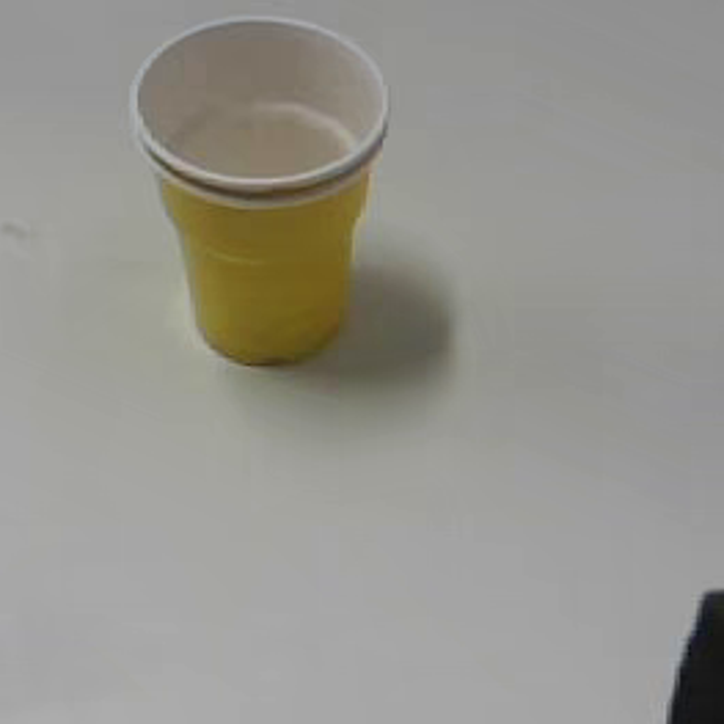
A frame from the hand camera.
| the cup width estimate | 0.054m |
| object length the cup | 0.098m |
